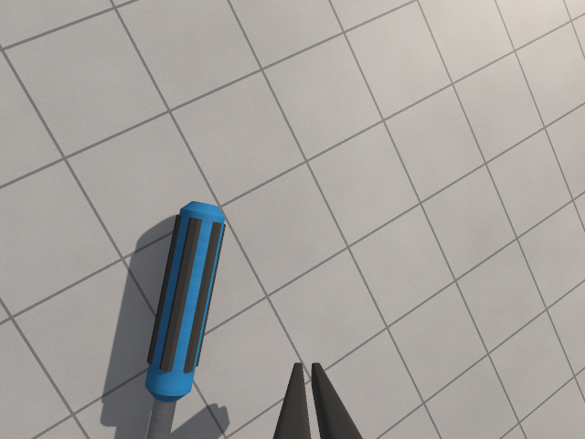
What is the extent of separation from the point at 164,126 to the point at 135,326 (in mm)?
63

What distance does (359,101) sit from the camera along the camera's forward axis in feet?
0.52

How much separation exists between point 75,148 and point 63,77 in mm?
21

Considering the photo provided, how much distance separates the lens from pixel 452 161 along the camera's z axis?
172mm

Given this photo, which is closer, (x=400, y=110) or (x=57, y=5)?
(x=57, y=5)

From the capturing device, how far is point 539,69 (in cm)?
18.6

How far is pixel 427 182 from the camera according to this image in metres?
0.17

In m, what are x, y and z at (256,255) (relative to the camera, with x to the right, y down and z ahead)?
(-0.012, 0.012, 0.147)

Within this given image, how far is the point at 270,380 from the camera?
149 mm

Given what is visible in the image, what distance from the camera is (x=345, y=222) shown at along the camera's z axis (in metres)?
0.16

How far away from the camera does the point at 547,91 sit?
18.7cm

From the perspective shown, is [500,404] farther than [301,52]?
Yes

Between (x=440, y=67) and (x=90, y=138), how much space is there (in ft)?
0.42

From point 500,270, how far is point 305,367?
0.09 metres

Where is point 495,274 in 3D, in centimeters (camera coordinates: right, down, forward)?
(8.2, 2.2, 18.0)

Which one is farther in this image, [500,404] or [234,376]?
[500,404]

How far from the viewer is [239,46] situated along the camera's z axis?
0.14 metres

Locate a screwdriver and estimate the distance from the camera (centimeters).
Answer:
[183, 310], 12.5 centimeters
